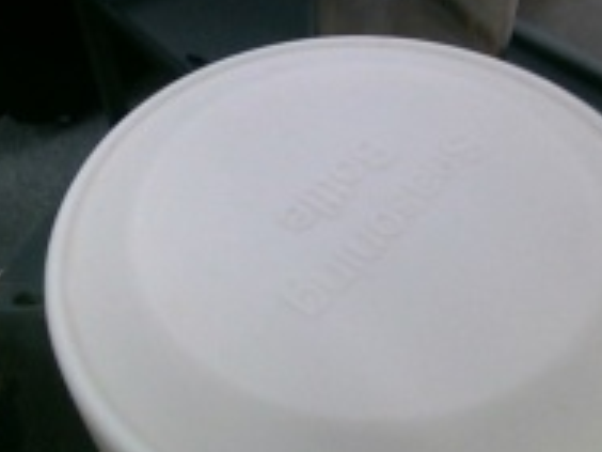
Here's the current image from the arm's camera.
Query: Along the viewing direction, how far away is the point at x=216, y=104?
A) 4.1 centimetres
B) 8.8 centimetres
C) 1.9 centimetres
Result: B)
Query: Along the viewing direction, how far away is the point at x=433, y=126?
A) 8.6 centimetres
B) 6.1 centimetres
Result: A)
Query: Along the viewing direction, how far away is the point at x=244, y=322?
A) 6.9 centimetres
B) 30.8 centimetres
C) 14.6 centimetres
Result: A)
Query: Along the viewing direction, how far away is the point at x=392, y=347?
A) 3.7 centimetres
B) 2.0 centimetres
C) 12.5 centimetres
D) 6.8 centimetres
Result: D)
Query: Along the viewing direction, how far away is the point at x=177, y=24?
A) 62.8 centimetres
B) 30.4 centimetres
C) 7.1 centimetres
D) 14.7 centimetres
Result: B)
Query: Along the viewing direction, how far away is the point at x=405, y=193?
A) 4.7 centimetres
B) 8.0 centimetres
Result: B)
